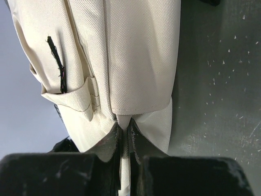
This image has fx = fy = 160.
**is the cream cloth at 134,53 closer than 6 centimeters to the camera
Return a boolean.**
false

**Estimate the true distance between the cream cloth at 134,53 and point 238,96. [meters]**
0.110 meters

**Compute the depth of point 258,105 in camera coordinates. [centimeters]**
14.4 centimeters

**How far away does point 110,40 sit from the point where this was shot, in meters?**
0.113 meters

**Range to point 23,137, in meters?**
0.698 meters

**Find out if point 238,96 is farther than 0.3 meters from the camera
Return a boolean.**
false

